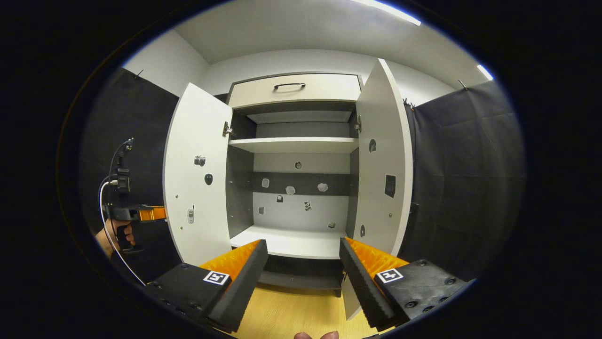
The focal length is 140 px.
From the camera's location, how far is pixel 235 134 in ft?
1.524

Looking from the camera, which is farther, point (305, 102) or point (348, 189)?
point (348, 189)

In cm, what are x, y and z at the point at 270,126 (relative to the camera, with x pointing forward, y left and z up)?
(61.9, 14.5, 29.2)

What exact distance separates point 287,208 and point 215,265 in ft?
1.919

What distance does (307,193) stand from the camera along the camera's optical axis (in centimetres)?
64.1

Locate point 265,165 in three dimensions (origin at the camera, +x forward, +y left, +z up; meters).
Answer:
(0.645, 0.166, 0.078)

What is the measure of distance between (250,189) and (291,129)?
36.6 centimetres

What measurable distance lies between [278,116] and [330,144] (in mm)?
268

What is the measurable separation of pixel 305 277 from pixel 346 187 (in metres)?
0.490

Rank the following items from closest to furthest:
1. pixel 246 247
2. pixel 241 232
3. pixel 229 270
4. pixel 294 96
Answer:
pixel 229 270 → pixel 246 247 → pixel 294 96 → pixel 241 232

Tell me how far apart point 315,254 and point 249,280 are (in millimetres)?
406

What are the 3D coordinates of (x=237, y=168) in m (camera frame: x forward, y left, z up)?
(0.513, 0.249, 0.053)

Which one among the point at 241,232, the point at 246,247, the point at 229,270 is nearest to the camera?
the point at 229,270

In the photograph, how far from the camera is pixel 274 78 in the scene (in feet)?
1.204

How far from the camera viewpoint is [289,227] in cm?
66.2

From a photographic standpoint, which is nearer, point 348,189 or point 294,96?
point 294,96

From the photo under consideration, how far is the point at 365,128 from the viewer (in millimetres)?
320

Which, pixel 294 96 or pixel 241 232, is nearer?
pixel 294 96

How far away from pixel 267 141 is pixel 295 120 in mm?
233

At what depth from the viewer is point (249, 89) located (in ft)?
1.230

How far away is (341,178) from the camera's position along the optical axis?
61.7 cm

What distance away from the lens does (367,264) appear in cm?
8.0

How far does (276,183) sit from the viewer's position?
649 mm
